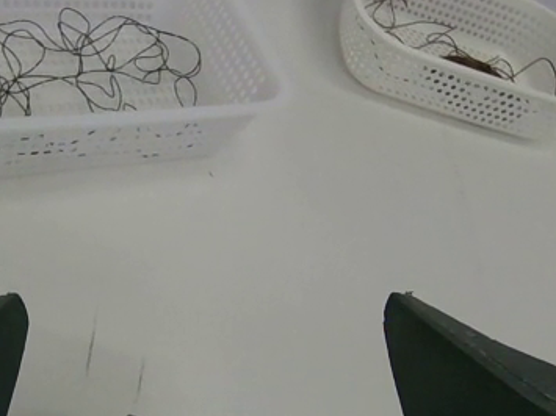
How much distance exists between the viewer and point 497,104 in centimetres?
78.6

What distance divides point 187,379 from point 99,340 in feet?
0.244

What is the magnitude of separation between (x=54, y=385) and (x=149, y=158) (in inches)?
9.16

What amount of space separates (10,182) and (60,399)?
0.202 m

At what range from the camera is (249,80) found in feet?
1.959

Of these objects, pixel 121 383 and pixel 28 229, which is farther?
pixel 28 229

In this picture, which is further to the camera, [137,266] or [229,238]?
[229,238]

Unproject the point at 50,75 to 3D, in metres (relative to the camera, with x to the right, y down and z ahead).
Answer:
(-0.229, -0.134, 0.603)

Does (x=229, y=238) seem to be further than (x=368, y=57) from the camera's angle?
No

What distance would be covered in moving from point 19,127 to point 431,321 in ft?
1.239

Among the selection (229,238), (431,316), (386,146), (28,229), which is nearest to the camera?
(431,316)

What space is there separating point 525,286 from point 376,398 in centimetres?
24.7

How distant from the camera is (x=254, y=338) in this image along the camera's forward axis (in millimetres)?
512

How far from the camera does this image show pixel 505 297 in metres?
0.654

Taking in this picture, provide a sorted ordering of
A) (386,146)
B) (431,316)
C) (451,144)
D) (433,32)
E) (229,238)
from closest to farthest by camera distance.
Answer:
(431,316), (229,238), (386,146), (451,144), (433,32)

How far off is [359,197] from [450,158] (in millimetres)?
166

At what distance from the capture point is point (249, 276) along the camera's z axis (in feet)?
1.801

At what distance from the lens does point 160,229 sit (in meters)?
0.544

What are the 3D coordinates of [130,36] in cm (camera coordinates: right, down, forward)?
(-16.6, -19.3, 68.4)

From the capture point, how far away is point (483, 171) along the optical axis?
0.778m

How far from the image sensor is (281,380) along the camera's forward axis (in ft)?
1.631

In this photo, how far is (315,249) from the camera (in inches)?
23.55

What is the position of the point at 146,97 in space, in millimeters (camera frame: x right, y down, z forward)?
(-137, -115, 633)
